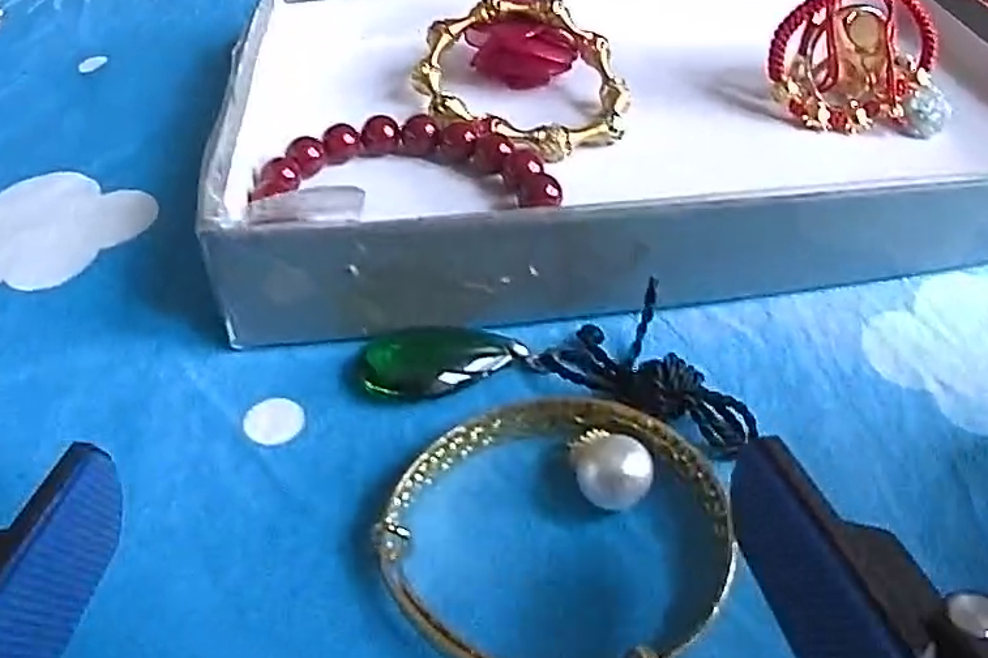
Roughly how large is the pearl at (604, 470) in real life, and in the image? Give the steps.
Real span ≈ 1.4 cm
Endpoints: (575, 479), (652, 457)
Span in pixels = sqrt((652 - 575)^2 + (479 - 457)^2) = 80 px
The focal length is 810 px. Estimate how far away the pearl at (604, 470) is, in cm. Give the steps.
Depth = focal length * real span / span in pixels = 810 * 1.4 / 80 = 14.2 cm
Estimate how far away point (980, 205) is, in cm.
17.0
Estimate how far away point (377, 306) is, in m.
0.170
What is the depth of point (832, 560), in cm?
7.8
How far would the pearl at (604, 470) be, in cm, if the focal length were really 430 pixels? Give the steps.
Depth = focal length * real span / span in pixels = 430 * 1.4 / 80 = 7.5 cm
